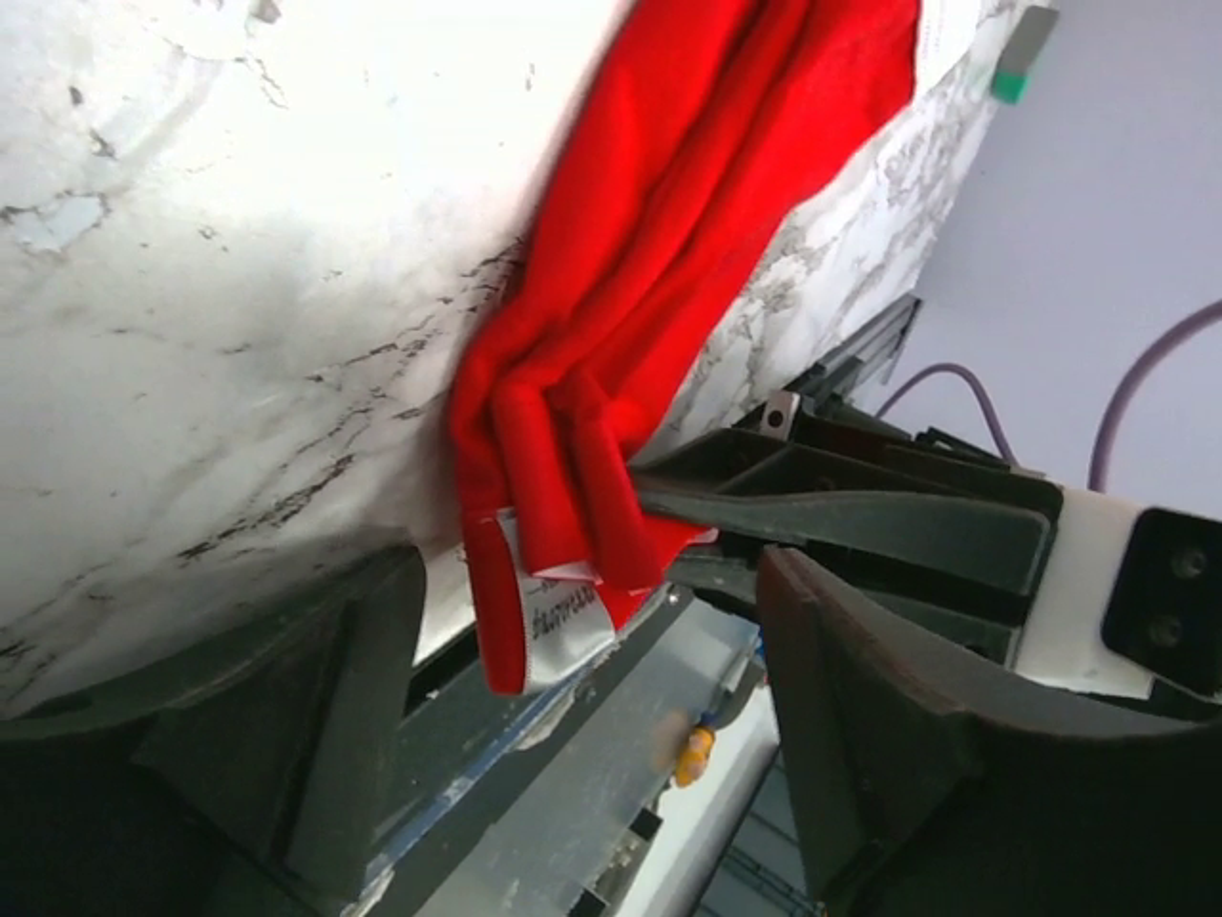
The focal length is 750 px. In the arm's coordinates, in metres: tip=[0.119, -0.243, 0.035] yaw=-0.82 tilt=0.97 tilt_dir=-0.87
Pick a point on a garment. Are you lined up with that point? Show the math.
Garment: pixel (722, 113)
Going straight down, the gripper lands at: (579, 560)
Offset right in the picture ≈ 0.066 m
Offset up in the picture ≈ 0.059 m
Picture right, in the arm's axes = (cos(yaw), sin(yaw)) = (cos(-0.82), sin(-0.82)) = (0.682, -0.731)
Picture up, in the arm's axes = (-sin(yaw), cos(yaw)) = (0.731, 0.682)
Move = offset right · picture right + offset up · picture up = 0.066 · (0.682, -0.731) + 0.059 · (0.731, 0.682) = (0.088, -0.008) m
Goal = tip + move = (0.119, -0.243) + (0.088, -0.008) = (0.207, -0.251) m
Length of the move = √(0.088² + (-0.008)²) = 0.088 m
Lined up (within 0.02 m)? 0.088 ≥ 0.02, so no
